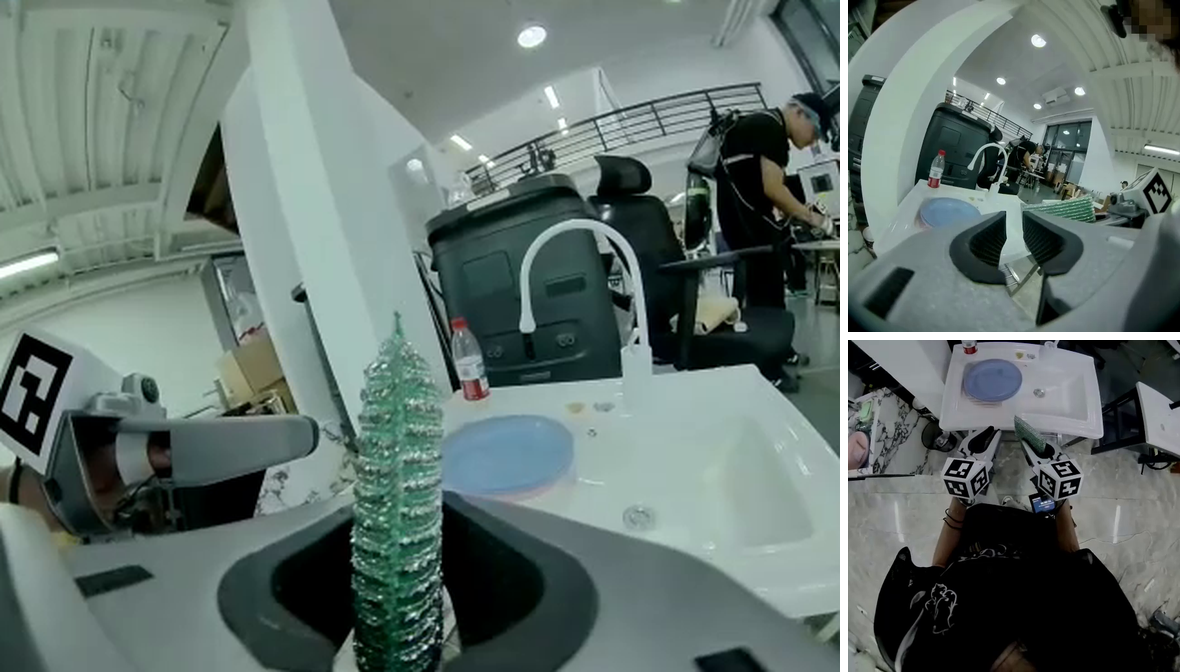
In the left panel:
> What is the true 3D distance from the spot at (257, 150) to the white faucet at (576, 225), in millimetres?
Close to 1644 mm.
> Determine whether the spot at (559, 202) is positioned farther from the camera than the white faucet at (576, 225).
Yes.
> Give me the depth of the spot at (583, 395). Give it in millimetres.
About 535 mm.
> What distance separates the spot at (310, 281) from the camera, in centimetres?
I'd say 68.9 cm.
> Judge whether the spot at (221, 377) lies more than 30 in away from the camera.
Yes.
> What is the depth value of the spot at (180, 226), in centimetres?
Approximately 221.8 cm.
